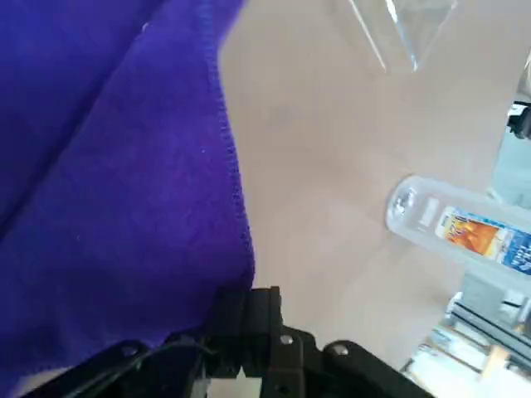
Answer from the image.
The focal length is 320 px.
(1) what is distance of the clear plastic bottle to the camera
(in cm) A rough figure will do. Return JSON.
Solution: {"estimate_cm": 34}
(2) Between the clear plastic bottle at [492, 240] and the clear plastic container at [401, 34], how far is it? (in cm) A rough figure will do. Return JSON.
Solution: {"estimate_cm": 24}
